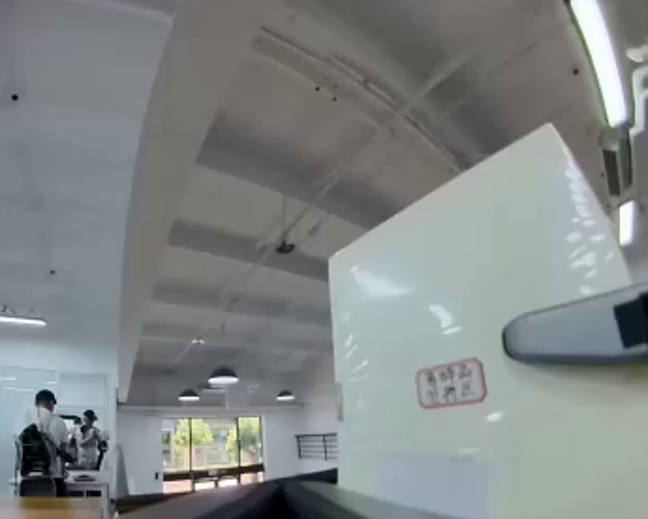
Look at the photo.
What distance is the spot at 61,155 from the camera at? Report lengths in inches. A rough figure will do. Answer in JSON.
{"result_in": 80}
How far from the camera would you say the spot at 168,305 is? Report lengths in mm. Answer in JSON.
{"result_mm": 4399}
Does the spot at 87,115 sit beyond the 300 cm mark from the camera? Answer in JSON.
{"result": false}
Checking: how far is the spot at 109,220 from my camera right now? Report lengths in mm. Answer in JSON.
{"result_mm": 2828}
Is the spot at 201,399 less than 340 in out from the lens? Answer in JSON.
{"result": true}
